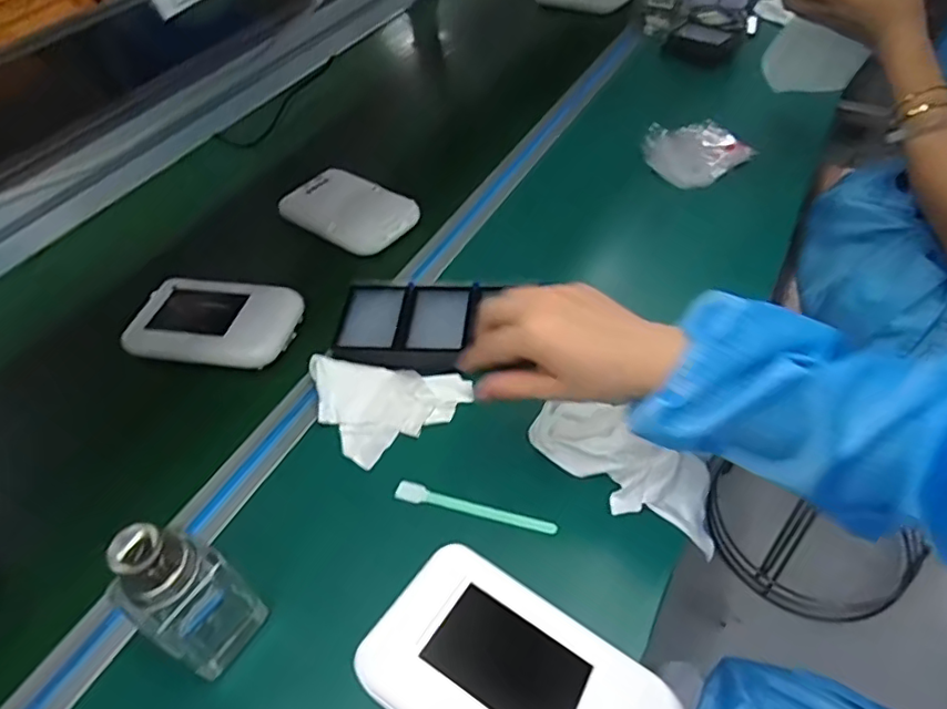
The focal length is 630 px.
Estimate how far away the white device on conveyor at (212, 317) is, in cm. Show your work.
Opposite edges: (130, 322), (294, 337)
Physical span ≈ 15.6 cm
Span in pixels = sqrt((294 - 130)^2 + (337 - 322)^2) = 165 px
Distance = focal length * physical span / span in pixels = 630 * 15.6 / 165 = 59.6 cm
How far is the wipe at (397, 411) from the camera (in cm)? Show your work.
Opposite edges: (309, 375), (473, 399)
Physical span ≈ 14.0 cm
Span in pixels = sqrt((473 - 309)^2 + (399 - 375)^2) = 166 px
Distance = focal length * physical span / span in pixels = 630 * 14.0 / 166 = 53.1 cm
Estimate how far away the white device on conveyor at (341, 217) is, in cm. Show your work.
Opposite edges: (296, 188), (402, 235)
Physical span ≈ 13.1 cm
Span in pixels = sqrt((402 - 296)^2 + (235 - 188)^2) = 116 px
Distance = focal length * physical span / span in pixels = 630 * 13.1 / 116 = 71.1 cm
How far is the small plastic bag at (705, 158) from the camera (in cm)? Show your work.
Opposite edges: (643, 158), (755, 151)
Physical span ≈ 13.1 cm
Span in pixels = sqrt((755 - 643)^2 + (158 - 151)^2) = 112 px
Distance = focal length * physical span / span in pixels = 630 * 13.1 / 112 = 73.7 cm
